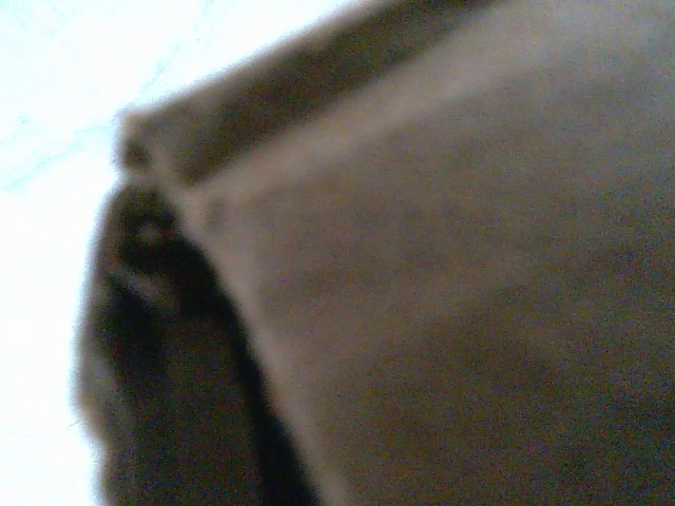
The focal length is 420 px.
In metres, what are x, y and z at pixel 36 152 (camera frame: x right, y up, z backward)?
(-0.130, 0.045, -0.181)

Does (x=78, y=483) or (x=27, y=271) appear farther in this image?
(x=78, y=483)

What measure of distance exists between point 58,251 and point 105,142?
0.184 feet

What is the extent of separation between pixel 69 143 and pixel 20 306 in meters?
0.080

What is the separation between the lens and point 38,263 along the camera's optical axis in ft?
0.630

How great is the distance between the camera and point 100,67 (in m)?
0.181

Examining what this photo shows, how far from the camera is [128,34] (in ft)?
0.597

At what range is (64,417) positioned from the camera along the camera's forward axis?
21.4 cm

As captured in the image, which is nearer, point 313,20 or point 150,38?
point 150,38

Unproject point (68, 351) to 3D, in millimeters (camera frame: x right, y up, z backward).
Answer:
(-133, -49, -206)

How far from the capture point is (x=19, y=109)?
0.175 metres

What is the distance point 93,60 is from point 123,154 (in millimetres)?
41

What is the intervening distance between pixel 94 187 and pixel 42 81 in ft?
0.156

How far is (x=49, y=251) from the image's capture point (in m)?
0.192

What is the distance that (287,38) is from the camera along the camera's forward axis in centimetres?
20.7

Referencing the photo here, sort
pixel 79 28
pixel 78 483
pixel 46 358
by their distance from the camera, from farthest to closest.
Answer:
pixel 78 483 > pixel 46 358 > pixel 79 28

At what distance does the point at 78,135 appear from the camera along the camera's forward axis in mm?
185

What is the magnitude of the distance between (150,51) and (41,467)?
218mm

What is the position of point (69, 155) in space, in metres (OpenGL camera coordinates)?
(-0.119, 0.045, -0.186)

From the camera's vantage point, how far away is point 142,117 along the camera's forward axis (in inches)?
7.59

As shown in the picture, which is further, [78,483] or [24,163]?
[78,483]

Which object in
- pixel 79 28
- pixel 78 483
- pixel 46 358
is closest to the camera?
pixel 79 28
